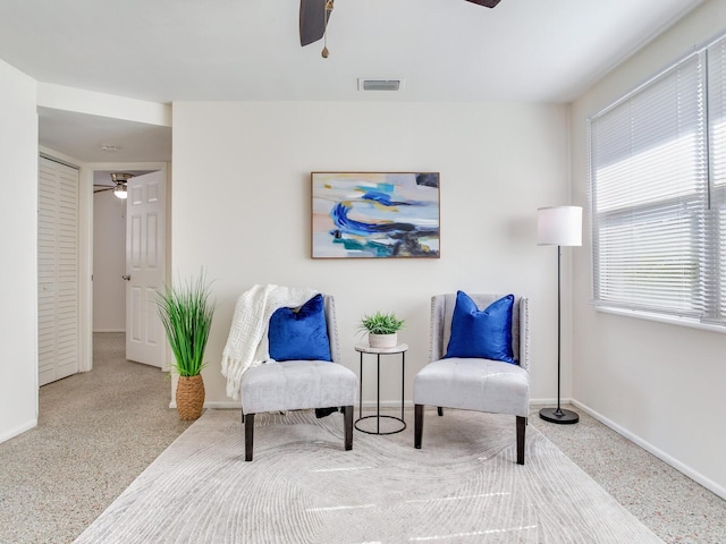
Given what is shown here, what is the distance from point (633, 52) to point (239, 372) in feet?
10.2

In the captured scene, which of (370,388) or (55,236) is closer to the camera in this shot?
(370,388)

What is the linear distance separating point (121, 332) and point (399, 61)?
6708mm

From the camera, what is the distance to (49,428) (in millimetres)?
3021

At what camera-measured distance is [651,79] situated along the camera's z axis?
2.57 meters

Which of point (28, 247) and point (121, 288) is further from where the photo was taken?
point (121, 288)

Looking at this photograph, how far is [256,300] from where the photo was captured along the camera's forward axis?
3.12 meters

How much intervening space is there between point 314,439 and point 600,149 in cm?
273

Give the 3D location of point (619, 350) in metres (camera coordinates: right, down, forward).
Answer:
(1.65, 0.51, 2.91)

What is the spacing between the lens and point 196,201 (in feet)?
11.4

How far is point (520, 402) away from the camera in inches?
96.2

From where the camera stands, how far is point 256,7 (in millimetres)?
2234

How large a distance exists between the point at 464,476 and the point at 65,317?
414 cm

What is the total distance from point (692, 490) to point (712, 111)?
180cm

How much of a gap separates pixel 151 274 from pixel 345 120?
286 cm

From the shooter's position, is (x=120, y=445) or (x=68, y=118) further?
(x=68, y=118)

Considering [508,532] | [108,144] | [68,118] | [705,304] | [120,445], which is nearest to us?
[508,532]

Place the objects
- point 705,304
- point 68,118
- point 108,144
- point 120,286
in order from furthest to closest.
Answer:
point 120,286 → point 108,144 → point 68,118 → point 705,304

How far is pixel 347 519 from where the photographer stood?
191 centimetres

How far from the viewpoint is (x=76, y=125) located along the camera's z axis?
11.7 ft

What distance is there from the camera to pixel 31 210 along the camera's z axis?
312cm

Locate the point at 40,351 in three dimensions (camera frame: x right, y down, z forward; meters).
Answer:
(-2.93, 0.73, 4.12)

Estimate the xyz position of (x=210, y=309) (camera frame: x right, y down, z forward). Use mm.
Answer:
(-1169, 291, 3480)
